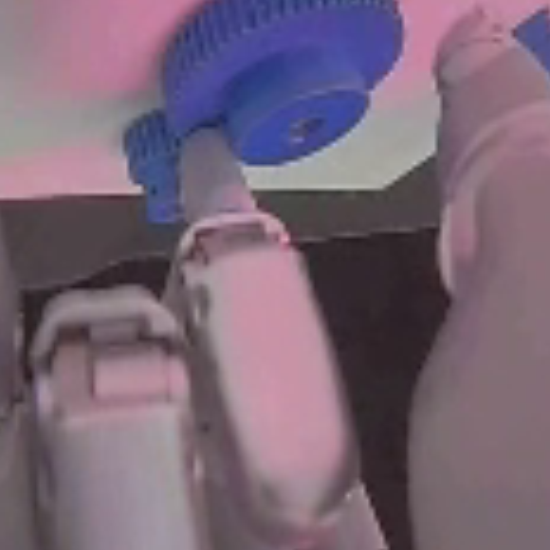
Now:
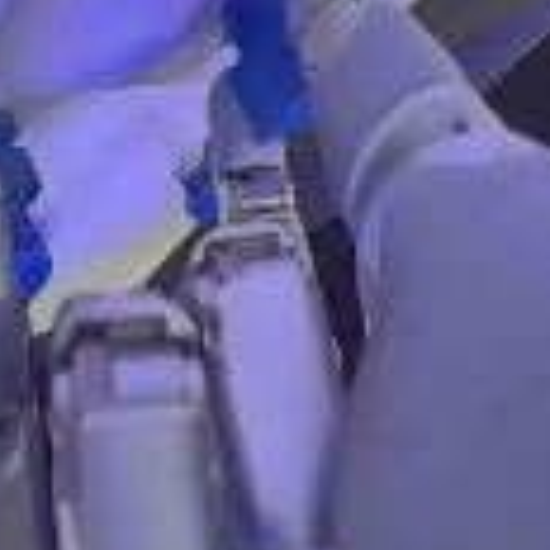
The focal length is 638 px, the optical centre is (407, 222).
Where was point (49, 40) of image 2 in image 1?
out of view
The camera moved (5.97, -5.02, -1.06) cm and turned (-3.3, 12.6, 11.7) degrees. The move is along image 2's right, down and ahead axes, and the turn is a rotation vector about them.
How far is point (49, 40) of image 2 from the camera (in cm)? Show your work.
Match in image 1: out of view, so can't triangulate
Depth by eye ≈ 9.9 cm
